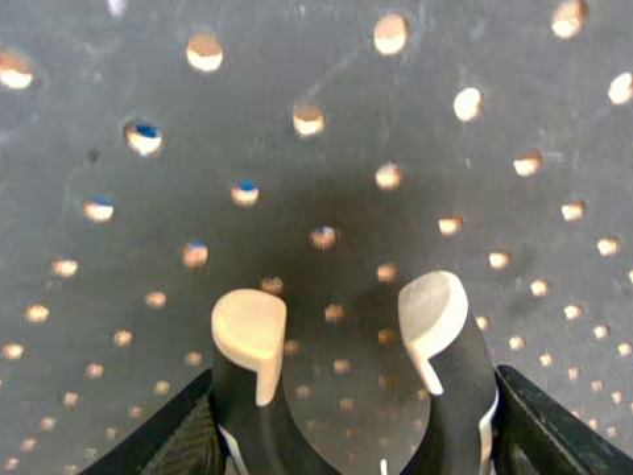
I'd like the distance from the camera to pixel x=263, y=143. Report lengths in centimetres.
8.1 centimetres

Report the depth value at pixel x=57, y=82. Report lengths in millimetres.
77 millimetres

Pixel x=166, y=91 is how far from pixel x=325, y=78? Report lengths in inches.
1.1 inches

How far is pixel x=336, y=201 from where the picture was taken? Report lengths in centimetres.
8.8 centimetres

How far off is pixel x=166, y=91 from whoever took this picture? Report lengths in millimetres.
77 millimetres

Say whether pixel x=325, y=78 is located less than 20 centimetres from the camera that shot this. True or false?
True

